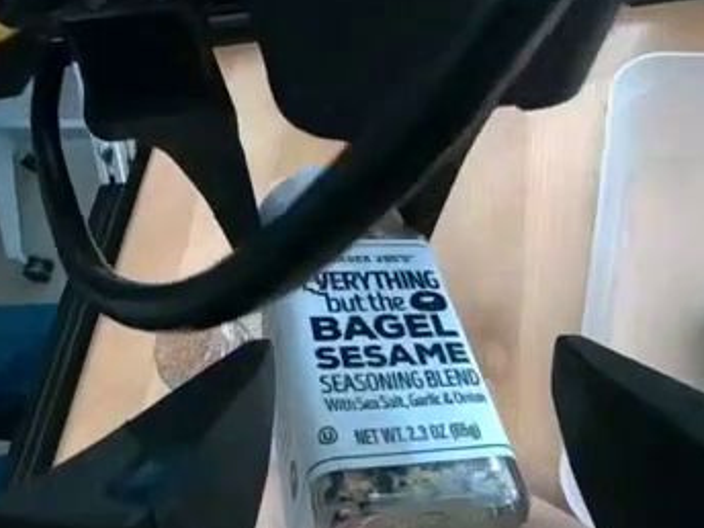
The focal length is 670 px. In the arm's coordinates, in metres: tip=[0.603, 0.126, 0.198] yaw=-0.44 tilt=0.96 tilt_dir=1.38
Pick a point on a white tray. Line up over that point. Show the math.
White tray: pixel (660, 156)
Where the gripper would land: (448, 419)
Offset right in the image ≈ 0.084 m
Offset up in the image ≈ 0.166 m
Image right, in the arm's axes = (cos(yaw), sin(yaw)) = (cos(-0.44), sin(-0.44)) = (0.905, -0.426)
Image up, in the arm's axes = (-sin(yaw), cos(yaw)) = (0.426, 0.905)
Move = offset right × image right + offset up × image up = 0.084 × (0.905, -0.426) + 0.166 × (0.426, 0.905) = (0.147, 0.114) m
New position = tip + move = (0.603, 0.126) + (0.147, 0.114) = (0.750, 0.240) m
Length of the move = √(0.147² + 0.114²) = 0.186 m
Lined up before moving (within 0.02 m)? 0.186 ≥ 0.02, so no
